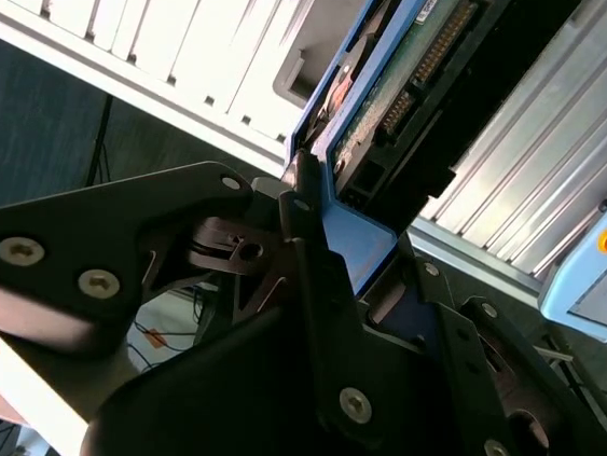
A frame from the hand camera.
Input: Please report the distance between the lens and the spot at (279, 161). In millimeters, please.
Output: around 456 mm
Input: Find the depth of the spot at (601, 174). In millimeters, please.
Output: around 459 mm
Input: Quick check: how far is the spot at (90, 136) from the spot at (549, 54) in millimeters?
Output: around 1235 mm
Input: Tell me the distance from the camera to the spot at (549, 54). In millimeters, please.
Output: around 398 mm
